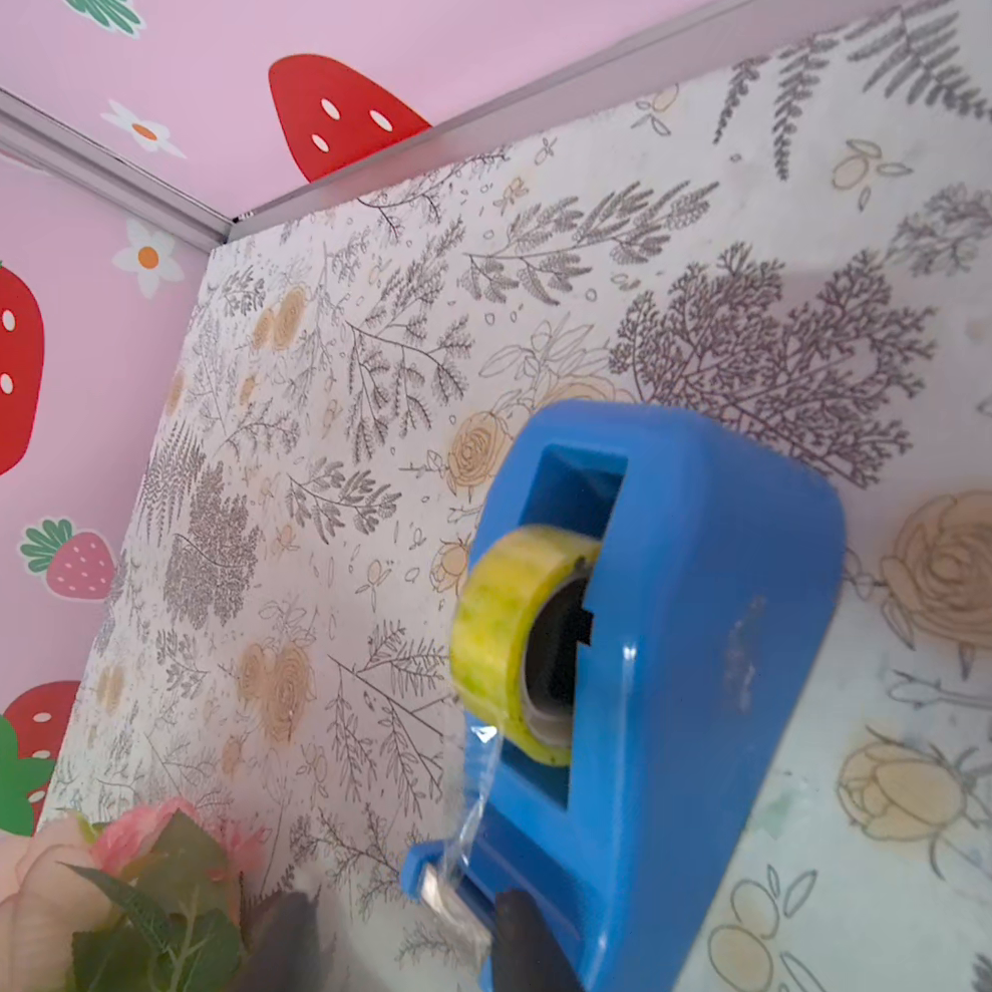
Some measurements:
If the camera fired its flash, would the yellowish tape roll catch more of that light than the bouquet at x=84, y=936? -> yes
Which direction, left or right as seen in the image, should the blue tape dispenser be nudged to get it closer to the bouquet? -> left
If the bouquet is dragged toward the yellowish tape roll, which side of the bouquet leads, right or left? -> right
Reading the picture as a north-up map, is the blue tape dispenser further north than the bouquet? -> yes
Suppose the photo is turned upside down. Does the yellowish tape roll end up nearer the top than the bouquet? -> no
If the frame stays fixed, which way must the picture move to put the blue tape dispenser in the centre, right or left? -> left
